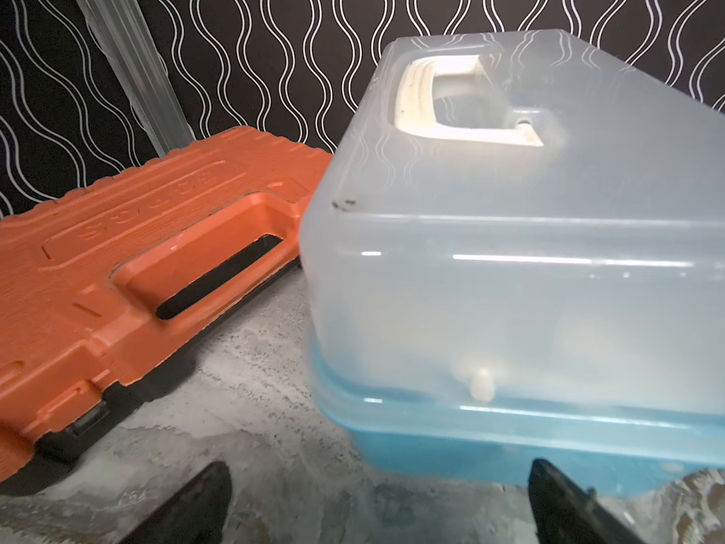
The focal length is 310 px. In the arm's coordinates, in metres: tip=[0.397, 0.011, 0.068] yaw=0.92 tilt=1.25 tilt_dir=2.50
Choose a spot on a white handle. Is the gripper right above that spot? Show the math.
White handle: pixel (411, 123)
Spot straight below the gripper: (390, 497)
Gap right in the picture ~ 0.015 m
Gap up in the picture ~ 0.104 m
Picture right, in the arm's axes = (cos(yaw), sin(yaw)) = (cos(0.92), sin(0.92)) = (0.606, 0.796)
Picture up, in the arm's axes = (-sin(yaw), cos(yaw)) = (-0.796, 0.606)
Move = gap right * picture right + gap up * picture up = 0.015 * (0.606, 0.796) + 0.104 * (-0.796, 0.606) = (-0.074, 0.075) m
Target = tip + move = (0.397, 0.011) + (-0.074, 0.075) = (0.323, 0.086) m
Length of the move = sqrt((-0.074)**2 + 0.075**2) = 0.105 m
Lined up (within 0.02 m)? 0.105 >= 0.02, so no
